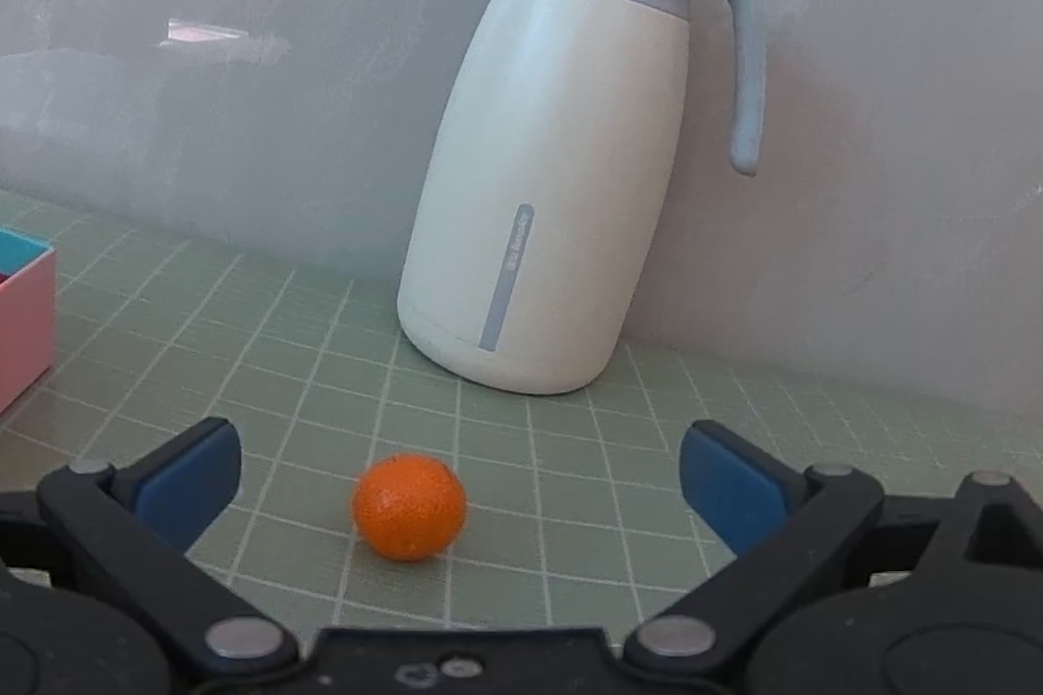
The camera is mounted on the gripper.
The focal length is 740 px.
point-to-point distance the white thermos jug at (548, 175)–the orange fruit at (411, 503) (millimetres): 173
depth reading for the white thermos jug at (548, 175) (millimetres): 342
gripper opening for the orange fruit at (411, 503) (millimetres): 38
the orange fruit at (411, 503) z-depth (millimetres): 230
